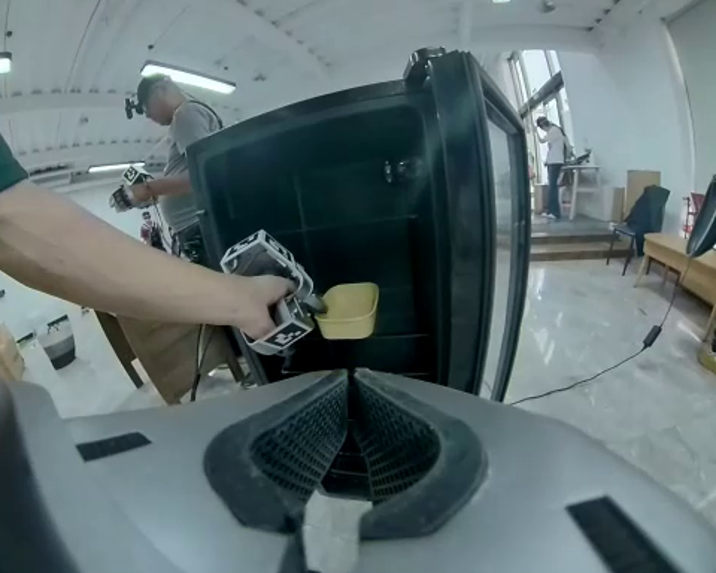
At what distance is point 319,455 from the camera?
0.301ft

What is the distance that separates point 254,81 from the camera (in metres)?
2.20

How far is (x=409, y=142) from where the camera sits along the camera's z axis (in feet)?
0.83

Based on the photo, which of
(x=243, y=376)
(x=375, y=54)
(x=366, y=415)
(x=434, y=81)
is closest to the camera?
(x=366, y=415)

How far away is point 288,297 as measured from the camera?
293 millimetres

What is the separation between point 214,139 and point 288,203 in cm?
15.5

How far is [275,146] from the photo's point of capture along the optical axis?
0.26 metres

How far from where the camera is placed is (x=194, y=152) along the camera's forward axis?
0.857 feet

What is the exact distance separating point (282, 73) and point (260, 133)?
134.94 inches

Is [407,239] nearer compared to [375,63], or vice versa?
[407,239]

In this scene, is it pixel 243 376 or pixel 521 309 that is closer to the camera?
pixel 521 309

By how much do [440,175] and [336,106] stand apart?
15.1cm

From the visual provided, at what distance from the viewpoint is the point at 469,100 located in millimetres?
158

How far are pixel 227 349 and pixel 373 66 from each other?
3847 mm

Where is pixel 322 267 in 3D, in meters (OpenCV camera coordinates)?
(-0.065, -0.034, 0.410)

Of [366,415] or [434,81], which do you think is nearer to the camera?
[366,415]

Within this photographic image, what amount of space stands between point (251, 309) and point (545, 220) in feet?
12.83

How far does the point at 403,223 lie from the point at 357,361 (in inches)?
10.51

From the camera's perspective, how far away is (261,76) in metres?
2.15

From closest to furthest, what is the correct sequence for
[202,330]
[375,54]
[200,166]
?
[200,166]
[202,330]
[375,54]

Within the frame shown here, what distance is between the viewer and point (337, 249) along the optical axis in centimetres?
39.0

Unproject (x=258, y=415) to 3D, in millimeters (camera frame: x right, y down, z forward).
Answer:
(-33, 45, 69)

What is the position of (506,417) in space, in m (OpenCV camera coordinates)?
(0.050, 0.046, 0.065)
